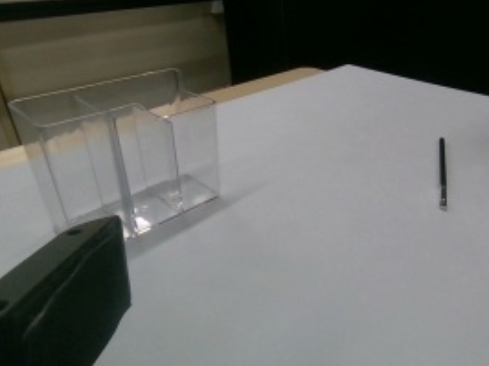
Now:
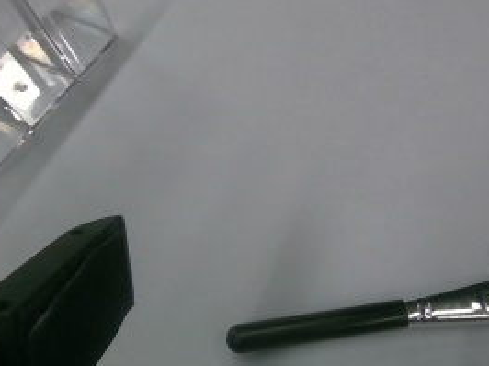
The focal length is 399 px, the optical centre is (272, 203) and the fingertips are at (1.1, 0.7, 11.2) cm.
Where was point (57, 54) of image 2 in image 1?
[176, 197]
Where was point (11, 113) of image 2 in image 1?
[131, 222]
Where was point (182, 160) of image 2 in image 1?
[233, 279]
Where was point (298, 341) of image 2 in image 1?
out of view
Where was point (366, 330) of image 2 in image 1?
out of view
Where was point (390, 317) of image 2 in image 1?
out of view
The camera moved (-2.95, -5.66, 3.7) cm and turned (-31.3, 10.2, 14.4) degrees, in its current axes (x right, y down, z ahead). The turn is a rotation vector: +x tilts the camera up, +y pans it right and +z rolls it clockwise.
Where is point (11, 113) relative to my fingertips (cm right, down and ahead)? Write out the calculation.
In image 1: (131, 222)
Lens distortion: small
Corrected for the turn = (131, 222) rotated by (31.3, -10.2, -14.4) degrees = (2, 35)
Shift in y = 35 - 113 = -78 px
Pixels from centre = 35 - 203 = -168 px
Depth = (focal length * move down - pixels from centre * move ahead) / shift = (399 * (-5.66) - (-168) * 3.7) / (-78) = (-2258.34 - (-621.6)) / (-78) = -1636.74 / (-78) = 21.0 cm
Right of the camera: about -13.9 cm
Down from the camera: about -4.8 cm
From the fingertips = (right, down, depth) - fingertips = (-13.9, -4.8, 21.0) - (1.1, 0.7, 11.2) = (-15.0, -5.5, 9.8) cm
Between the fingers? no
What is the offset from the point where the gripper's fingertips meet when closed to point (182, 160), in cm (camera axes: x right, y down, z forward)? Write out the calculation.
In image 1: (233, 279)
Lens distortion: small
Corrected for the turn = (233, 279) rotated by (31.3, -10.2, -14.4) degrees = (148, 73)
Shift in y = 73 - 160 = -87 px
Pixels from centre = 73 - 203 = -130 px
Depth = (focal length * move down - pixels from centre * move ahead) / shift = (399 * (-5.66) - (-130) * 3.7) / (-87) = (-2258.34 - (-481)) / (-87) = -1777.34 / (-87) = 20.4 cm
Right of the camera = (x - centre x) * depth / focal length = (182 - 272) * 20.4 / 399 = -4.6 cm
Down from the camera = (y - centre y) * depth / focal length = (160 - 203) * 20.4 / 399 = -2.2 cm
From the fingertips = (right, down, depth) - fingertips = (-4.6, -2.2, 20.4) - (1.1, 0.7, 11.2) = (-5.7, -2.9, 9.2) cm
Between the fingers? no
